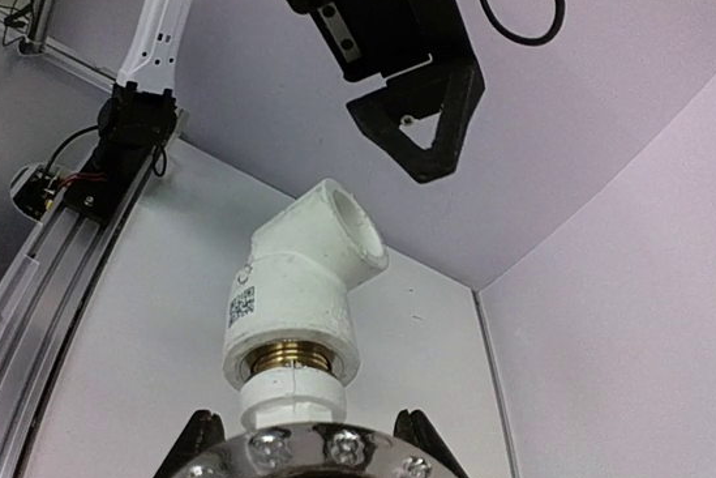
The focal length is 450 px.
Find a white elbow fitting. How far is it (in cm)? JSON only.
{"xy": [320, 248], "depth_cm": 13.1}
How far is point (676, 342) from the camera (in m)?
0.557
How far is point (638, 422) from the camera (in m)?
0.543
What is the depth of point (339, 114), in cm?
73.4
